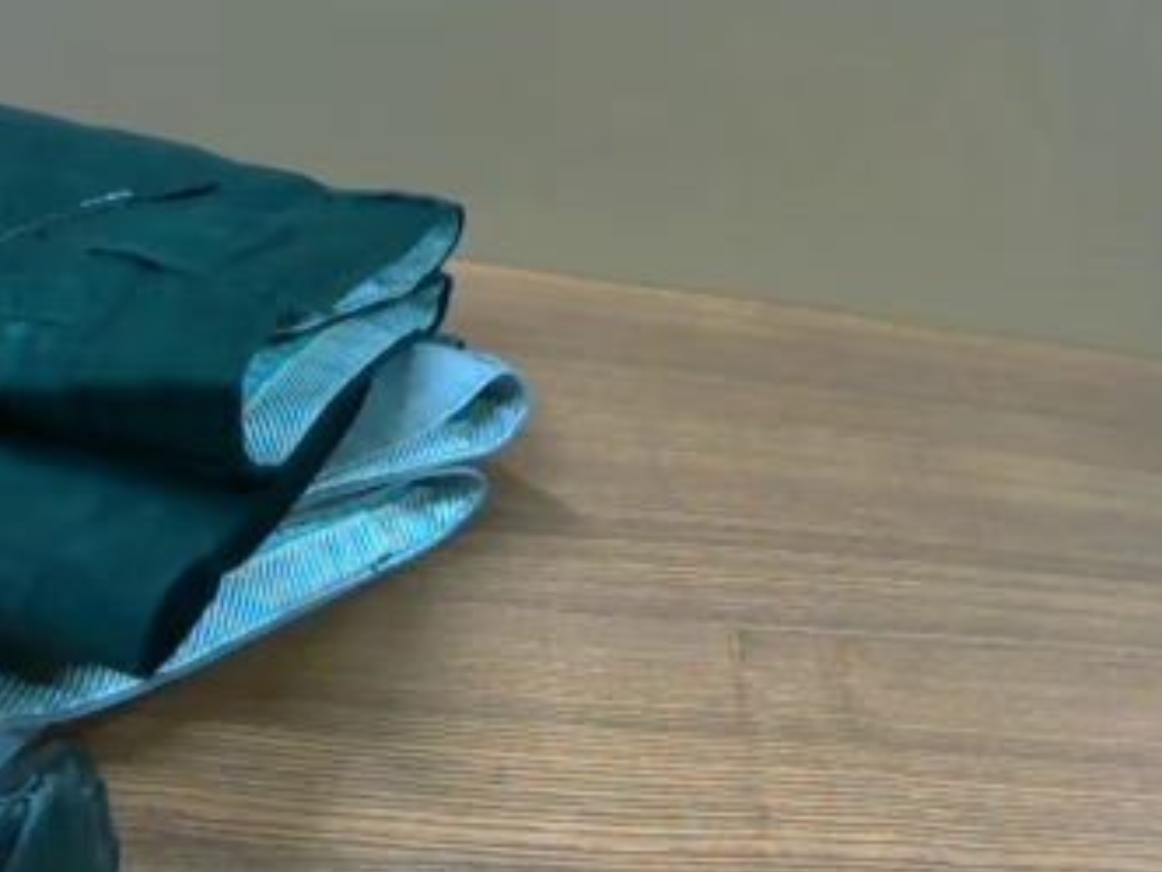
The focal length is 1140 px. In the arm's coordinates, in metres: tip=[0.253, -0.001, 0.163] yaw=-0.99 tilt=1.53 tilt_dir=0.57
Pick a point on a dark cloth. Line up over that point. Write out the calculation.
Dark cloth: at (5, 278)
Spot straight below the gripper: below the image
Error right in the image ≈ -0.154 m
Error up in the image ≈ 0.188 m
Image right, in the arm's axes = (cos(yaw), sin(yaw)) = (cos(-0.99), sin(-0.99)) = (0.549, -0.836)
Image up, in the arm's axes = (-sin(yaw), cos(yaw)) = (0.836, 0.549)
Move = error right × image right + error up × image up = -0.154 × (0.549, -0.836) + 0.188 × (0.836, 0.549) = (0.073, 0.232) m
Target = tip + move = (0.253, -0.001) + (0.073, 0.232) = (0.326, 0.231) m
Length of the move = √(0.073² + 0.232²) = 0.243 m
Lined up before moving (within 0.02 m)? 0.243 ≥ 0.02, so no
